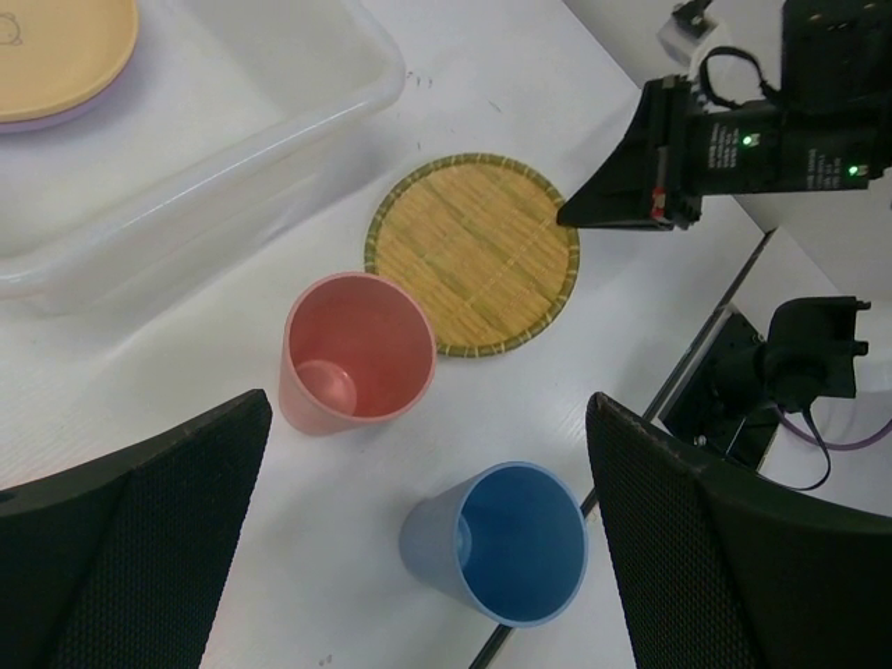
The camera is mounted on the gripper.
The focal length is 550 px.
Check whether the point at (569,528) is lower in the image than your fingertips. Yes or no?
Yes.
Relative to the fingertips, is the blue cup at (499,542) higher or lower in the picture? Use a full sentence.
The blue cup at (499,542) is lower in the picture.
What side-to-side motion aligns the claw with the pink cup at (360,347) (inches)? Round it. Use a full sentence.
To line the gripper up with the pink cup at (360,347), it needs to move 2 in left.
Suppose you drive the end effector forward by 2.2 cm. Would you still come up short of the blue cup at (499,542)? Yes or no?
yes
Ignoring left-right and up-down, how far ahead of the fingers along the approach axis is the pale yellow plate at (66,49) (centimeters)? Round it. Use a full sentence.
Measured along the approach axis, the fingertips are short of the pale yellow plate at (66,49) by 34 cm.
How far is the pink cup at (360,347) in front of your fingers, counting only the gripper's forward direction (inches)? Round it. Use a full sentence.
The approach depth from the fingertips to the pink cup at (360,347) is about 6 in.
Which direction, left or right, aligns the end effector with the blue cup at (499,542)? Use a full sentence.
The blue cup at (499,542) lies to the gripper's right.
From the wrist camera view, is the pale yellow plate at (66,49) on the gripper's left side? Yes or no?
yes
